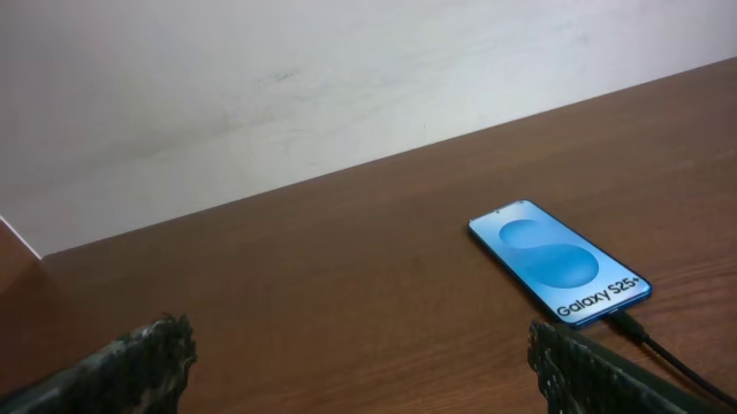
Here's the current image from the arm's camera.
* **tool tip to the phone located at (582, 283) along axis:** 17 cm.
* **lateral move to align with the phone located at (582, 283):** 17 cm right.
